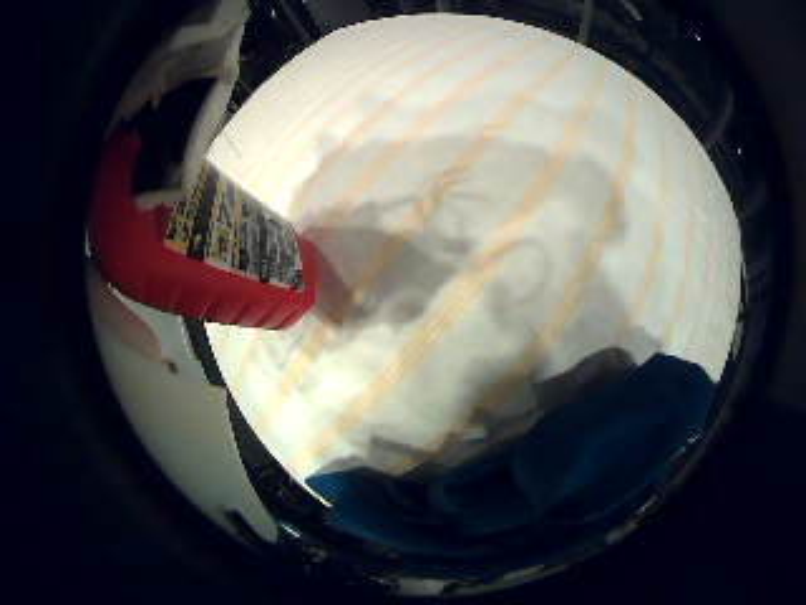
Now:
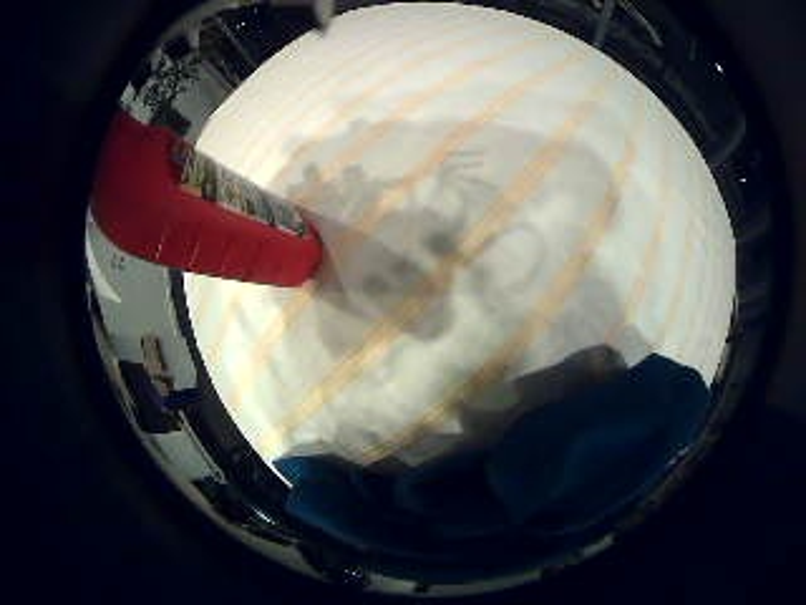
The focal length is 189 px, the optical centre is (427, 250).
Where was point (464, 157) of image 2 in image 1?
[467, 176]
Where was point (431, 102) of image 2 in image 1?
[429, 120]
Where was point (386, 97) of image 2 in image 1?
[383, 118]
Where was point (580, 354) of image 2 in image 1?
[592, 357]
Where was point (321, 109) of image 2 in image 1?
[319, 134]
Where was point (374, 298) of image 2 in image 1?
[392, 322]
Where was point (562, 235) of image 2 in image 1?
[568, 245]
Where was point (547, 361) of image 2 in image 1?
[562, 367]
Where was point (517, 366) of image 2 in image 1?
[534, 374]
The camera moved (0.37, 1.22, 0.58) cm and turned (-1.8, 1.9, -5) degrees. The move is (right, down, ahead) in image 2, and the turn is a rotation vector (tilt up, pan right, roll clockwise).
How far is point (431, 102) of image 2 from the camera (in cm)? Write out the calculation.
Same point in image 1: (429, 120)
Lens distortion: too large to triangulate
Estimated depth ≈ 16.4 cm
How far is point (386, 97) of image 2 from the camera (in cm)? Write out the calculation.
Same point in image 1: (383, 118)
Lens distortion: too large to triangulate
Estimated depth ≈ 17.5 cm
